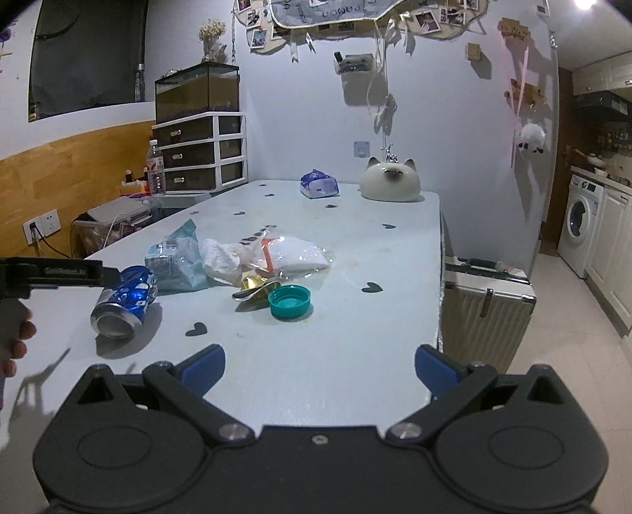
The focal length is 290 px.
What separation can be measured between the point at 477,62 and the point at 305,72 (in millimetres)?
591

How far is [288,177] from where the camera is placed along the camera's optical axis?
3.524ft

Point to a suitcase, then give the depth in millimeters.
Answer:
(488, 300), 761 millimeters

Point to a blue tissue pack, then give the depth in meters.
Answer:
[319, 183], 0.802 meters

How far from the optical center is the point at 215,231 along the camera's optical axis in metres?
0.603

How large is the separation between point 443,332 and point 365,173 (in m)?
0.544

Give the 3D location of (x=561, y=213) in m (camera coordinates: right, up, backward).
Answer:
(2.477, 0.643, -2.248)

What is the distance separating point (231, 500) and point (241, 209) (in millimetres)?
759

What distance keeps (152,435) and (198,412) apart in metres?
0.015

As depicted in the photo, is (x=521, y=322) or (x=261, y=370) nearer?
(x=261, y=370)

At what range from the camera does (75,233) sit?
2.826 feet

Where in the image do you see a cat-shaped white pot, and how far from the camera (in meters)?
(390,183), 0.751 meters

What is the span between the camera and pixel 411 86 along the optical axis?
2.532 ft

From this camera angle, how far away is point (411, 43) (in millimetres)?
693

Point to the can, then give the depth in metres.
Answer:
(124, 302), 0.267 metres

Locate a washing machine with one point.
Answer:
(578, 221)

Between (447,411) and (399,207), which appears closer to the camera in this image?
(447,411)

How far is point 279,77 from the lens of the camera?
89.7 centimetres

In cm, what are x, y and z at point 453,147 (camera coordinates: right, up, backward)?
(42.1, 41.1, -81.3)

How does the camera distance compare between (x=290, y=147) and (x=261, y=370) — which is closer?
(x=261, y=370)

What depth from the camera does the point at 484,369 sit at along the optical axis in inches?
3.22

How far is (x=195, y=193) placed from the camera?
3.123 ft
